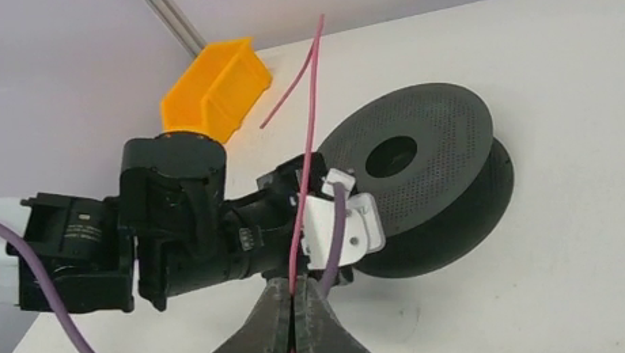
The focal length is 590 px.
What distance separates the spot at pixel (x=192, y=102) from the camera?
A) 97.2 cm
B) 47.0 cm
A)
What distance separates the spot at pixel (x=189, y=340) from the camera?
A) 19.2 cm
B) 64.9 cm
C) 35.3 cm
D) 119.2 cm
B)
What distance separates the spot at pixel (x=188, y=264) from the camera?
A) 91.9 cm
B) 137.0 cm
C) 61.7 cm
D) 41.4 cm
D)
